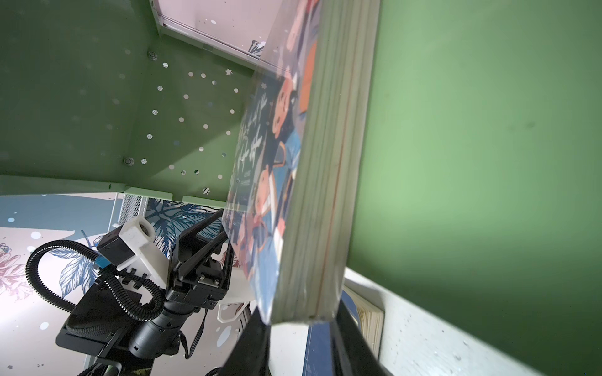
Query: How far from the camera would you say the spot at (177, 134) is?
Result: The depth is 27.8 cm.
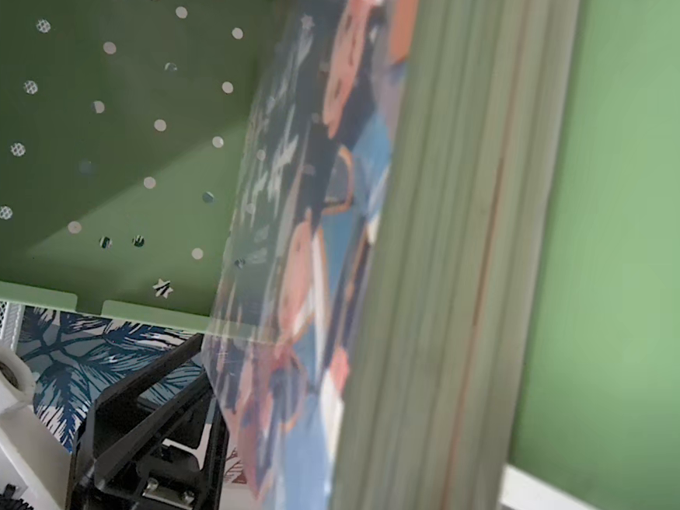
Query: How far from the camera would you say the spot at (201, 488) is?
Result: The depth is 28.4 cm.
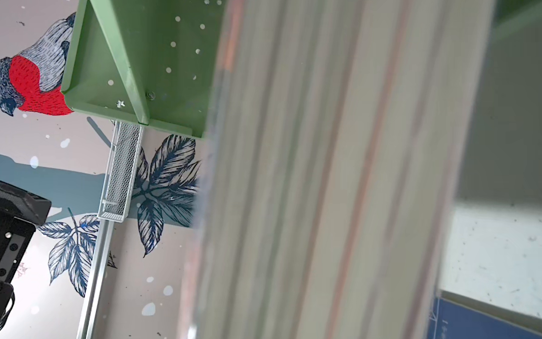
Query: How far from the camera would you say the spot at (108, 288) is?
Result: The depth is 68.1 cm.
